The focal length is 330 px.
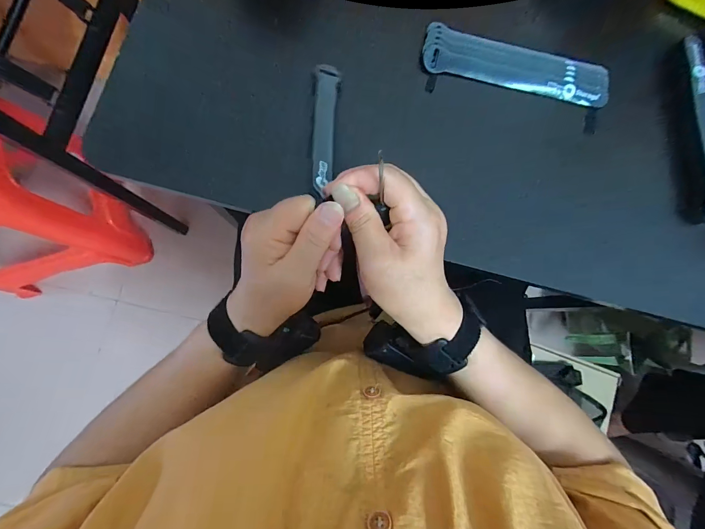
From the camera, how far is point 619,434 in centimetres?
91.1

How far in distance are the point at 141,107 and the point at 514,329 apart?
634mm

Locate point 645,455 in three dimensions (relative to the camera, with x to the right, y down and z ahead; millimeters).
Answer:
(783, 511, 880)

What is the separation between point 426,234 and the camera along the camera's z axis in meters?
0.225

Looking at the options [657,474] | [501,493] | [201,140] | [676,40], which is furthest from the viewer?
[657,474]

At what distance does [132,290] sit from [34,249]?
27.4 centimetres

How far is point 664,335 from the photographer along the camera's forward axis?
2.574 ft

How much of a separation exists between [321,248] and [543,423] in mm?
239

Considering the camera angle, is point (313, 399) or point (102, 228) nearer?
point (313, 399)

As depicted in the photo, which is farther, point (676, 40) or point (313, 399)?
point (676, 40)

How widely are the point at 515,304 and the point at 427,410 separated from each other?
36.8cm

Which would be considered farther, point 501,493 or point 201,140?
point 201,140

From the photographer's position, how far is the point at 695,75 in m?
0.342

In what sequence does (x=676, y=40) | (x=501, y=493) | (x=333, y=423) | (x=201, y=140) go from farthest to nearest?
(x=201, y=140) → (x=676, y=40) → (x=333, y=423) → (x=501, y=493)

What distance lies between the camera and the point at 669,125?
0.366m

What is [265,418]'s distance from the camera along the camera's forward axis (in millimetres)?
210

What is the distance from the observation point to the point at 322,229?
23.3 centimetres

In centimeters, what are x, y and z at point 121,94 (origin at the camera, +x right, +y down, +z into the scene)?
(-29.4, -21.6, 42.0)

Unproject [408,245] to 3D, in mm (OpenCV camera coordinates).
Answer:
(38, -13, 223)

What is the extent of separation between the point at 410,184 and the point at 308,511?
0.204 metres

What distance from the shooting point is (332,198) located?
0.767ft

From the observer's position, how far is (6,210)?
0.656m

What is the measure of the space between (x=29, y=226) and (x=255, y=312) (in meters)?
0.785
